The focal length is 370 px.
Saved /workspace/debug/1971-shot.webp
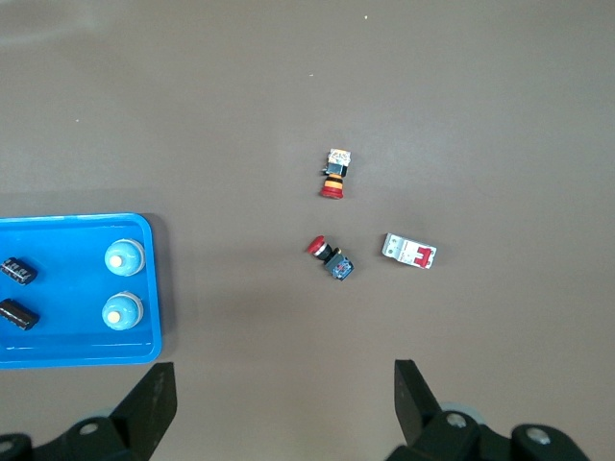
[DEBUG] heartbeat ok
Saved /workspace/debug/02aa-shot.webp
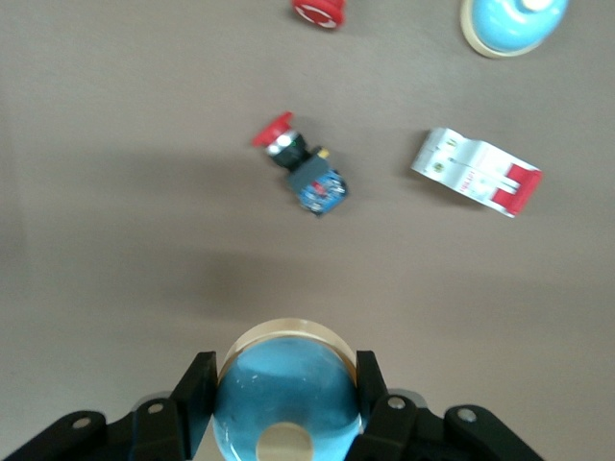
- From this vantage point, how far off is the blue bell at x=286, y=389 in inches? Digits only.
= 5.2
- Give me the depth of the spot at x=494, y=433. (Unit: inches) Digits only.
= 3.8
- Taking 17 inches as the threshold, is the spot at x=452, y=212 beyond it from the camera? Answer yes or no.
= no
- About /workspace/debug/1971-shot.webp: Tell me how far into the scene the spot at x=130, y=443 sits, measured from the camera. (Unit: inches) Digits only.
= 4.4
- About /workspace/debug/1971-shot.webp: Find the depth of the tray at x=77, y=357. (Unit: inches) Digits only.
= 25.7
